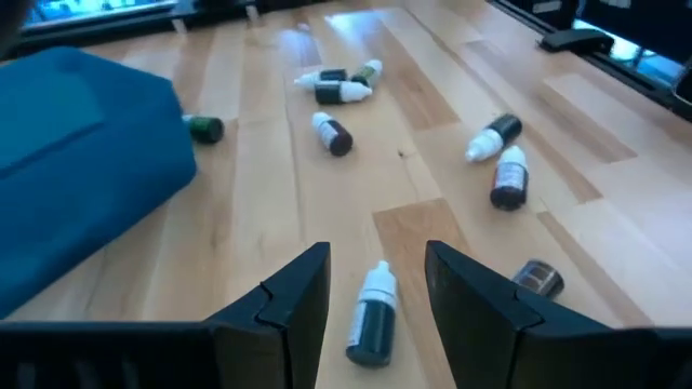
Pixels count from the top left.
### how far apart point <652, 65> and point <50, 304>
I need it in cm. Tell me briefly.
The Euclidean distance from point <652, 65> to point <50, 304> measures 46.9 cm.

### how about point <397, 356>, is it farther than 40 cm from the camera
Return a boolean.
false

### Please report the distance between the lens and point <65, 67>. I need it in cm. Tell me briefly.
Relative to the camera, point <65, 67> sits at a depth of 30.3 cm.

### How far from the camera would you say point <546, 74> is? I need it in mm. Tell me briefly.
Point <546, 74> sits 307 mm from the camera.

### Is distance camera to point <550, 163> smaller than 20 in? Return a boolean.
true

